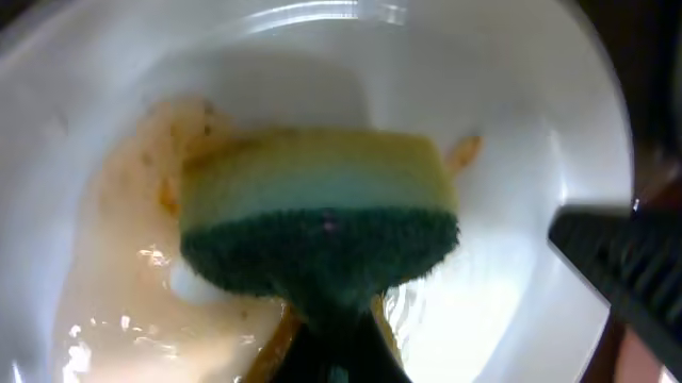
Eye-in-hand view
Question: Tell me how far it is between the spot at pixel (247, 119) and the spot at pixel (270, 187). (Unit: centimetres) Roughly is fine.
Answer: Approx. 2 centimetres.

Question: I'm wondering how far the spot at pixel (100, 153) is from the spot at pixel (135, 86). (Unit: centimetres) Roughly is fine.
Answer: Approx. 2 centimetres.

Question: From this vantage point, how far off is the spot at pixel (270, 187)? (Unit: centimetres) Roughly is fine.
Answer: Approx. 8 centimetres.

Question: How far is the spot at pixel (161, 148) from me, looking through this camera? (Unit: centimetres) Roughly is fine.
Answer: Approx. 8 centimetres.

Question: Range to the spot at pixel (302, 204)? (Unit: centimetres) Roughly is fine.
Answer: Approx. 8 centimetres.

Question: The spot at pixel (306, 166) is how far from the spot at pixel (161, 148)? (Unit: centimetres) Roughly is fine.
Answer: Approx. 4 centimetres.

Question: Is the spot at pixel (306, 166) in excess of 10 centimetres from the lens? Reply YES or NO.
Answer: NO.

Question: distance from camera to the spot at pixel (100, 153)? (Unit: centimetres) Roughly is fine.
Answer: Approx. 8 centimetres.

